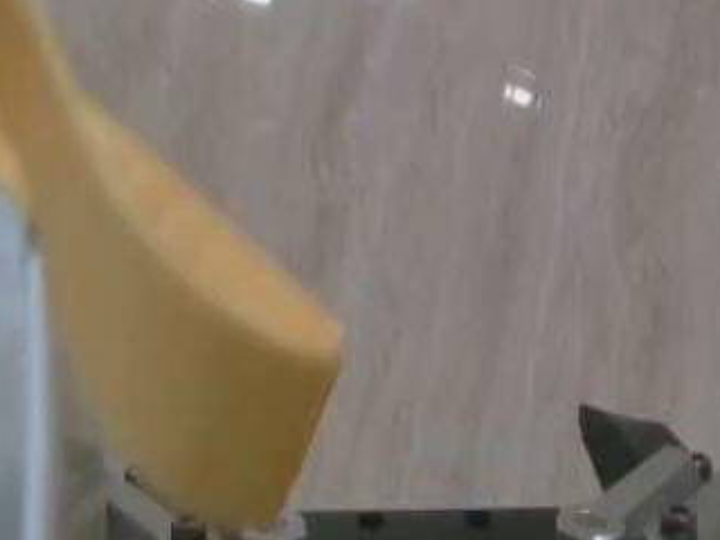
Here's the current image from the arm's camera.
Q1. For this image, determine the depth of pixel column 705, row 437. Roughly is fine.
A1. 43 centimetres.

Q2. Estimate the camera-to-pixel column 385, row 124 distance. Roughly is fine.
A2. 43 centimetres.

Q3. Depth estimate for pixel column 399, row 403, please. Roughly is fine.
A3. 42 centimetres.

